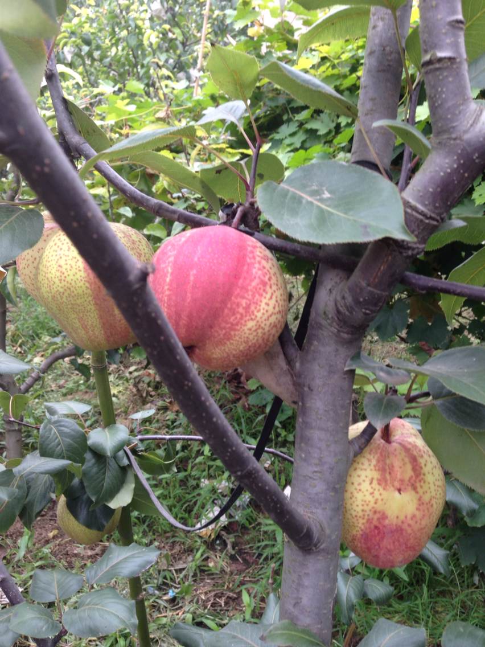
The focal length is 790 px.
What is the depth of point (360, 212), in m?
0.43
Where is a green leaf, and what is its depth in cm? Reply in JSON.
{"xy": [335, 205], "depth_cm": 44.4}
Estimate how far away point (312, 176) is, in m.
0.47
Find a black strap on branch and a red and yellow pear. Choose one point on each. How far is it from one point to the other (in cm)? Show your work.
Black strap on branch: at (261, 441), depth ≈ 55.4 cm
Red and yellow pear: at (393, 497), depth ≈ 55.7 cm
Offset in the image plane ≈ 10.1 cm
Depth offset = 55.7 − 55.4 = 0.3 cm
Straight-line distance = √(offset in the image plane² + depth offset²) = √(10.1² + 0.3²) = 10.1 cm
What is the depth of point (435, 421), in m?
0.56
